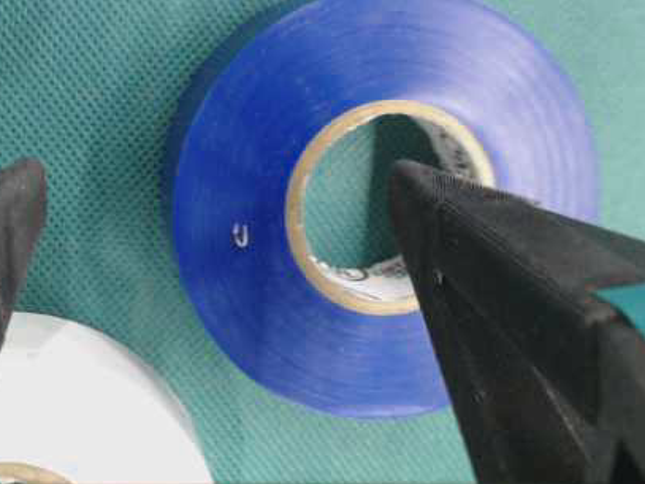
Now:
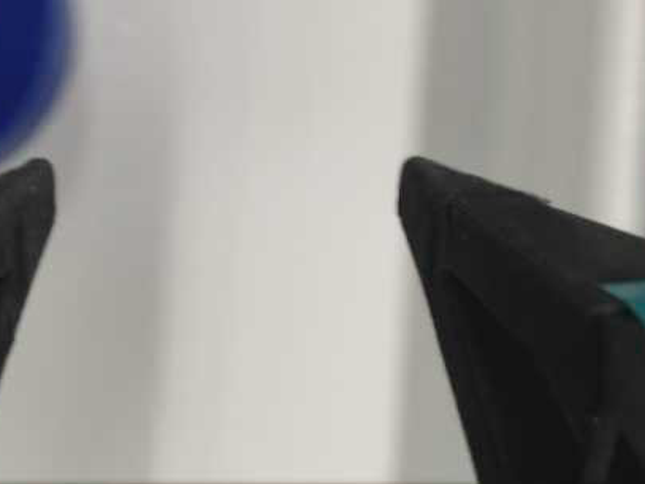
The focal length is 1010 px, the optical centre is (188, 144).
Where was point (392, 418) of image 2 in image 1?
out of view
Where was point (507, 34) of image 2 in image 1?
out of view
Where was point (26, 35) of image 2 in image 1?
out of view
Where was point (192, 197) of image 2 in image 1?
out of view
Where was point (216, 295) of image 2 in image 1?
out of view
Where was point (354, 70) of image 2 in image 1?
out of view
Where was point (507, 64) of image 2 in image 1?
out of view
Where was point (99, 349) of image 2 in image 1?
out of view
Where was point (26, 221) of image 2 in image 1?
on the gripper
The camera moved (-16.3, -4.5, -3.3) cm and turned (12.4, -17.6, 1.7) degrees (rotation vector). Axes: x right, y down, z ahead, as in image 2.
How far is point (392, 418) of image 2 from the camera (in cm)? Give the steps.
In image 1: out of view, so can't triangulate
Estimated depth ≈ 22.7 cm
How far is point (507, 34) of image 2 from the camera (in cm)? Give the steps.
In image 1: out of view, so can't triangulate
Estimated depth ≈ 21.8 cm
